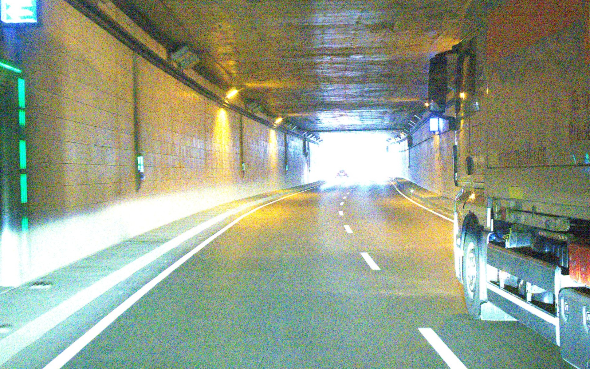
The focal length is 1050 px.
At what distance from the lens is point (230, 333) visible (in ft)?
31.5

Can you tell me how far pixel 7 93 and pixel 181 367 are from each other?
4.32 metres

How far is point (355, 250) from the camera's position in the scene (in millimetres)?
19441

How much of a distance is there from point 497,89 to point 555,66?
1.87 meters

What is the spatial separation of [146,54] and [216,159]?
1335 cm

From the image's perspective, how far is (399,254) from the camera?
18.4 meters

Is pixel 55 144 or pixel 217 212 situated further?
pixel 217 212

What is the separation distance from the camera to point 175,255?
58.6 feet

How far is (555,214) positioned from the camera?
771 cm

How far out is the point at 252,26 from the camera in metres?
23.0

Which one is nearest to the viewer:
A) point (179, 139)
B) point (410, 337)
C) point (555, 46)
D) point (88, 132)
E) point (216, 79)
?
point (555, 46)

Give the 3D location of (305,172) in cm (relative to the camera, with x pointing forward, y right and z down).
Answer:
(7951, 96, -60)

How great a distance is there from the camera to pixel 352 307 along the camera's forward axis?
37.5 feet

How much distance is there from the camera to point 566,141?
7174 millimetres

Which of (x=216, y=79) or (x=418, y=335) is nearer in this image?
(x=418, y=335)

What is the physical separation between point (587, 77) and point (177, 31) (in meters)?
17.5

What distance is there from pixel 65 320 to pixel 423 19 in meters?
14.3

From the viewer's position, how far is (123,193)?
59.9 ft

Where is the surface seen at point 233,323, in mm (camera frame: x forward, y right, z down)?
(10191, -575, 1374)

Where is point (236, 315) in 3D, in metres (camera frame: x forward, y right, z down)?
(10.68, -0.58, 1.36)

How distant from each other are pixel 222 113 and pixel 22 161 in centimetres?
2421

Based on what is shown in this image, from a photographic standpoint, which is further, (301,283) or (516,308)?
(301,283)

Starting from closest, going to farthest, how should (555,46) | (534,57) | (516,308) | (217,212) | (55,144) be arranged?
(555,46), (534,57), (516,308), (55,144), (217,212)
